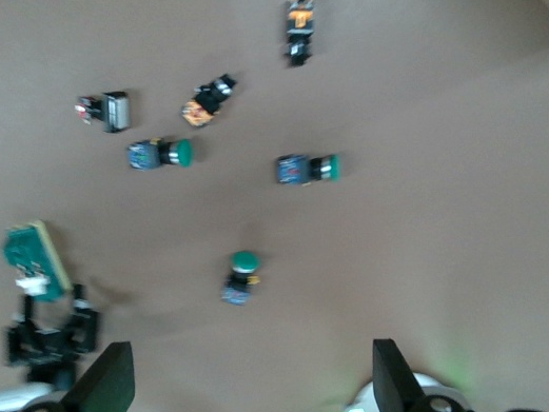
**Question:** Estimate the distance from the camera to the spot at pixel (95, 319). Report lengths in cm. Reply in plain English.
**Answer:** Looks like 60.4 cm.

**Question:** Estimate the distance from the camera to the spot at pixel (515, 95). Report lengths in cm. Reply in plain English.
**Answer:** Looks like 51.6 cm.

**Question:** Estimate the distance from the camera to the spot at pixel (342, 35). Report lengths in cm. Reply in plain English.
**Answer:** Looks like 49.8 cm.

**Question:** Estimate the distance from the camera to the spot at pixel (328, 386). Report lengths in cm. Reply in plain English.
**Answer:** Looks like 70.5 cm.

**Question:** Estimate the distance from the camera to the spot at pixel (102, 287). Report lengths in cm. Reply in plain English.
**Answer:** Looks like 64.7 cm.

**Question:** Estimate the distance from the camera to the spot at pixel (183, 188). Report lengths in cm. Reply in plain English.
**Answer:** Looks like 58.1 cm.

**Question:** Estimate depth: the spot at pixel (220, 295). Report lengths in cm. Reply in plain English.
**Answer:** The depth is 64.6 cm.

**Question:** Give me the direct distance from the spot at pixel (220, 295) to the spot at pixel (328, 386). Report lengths in cm. Reply in plain English.
**Answer:** Looks like 25.3 cm.

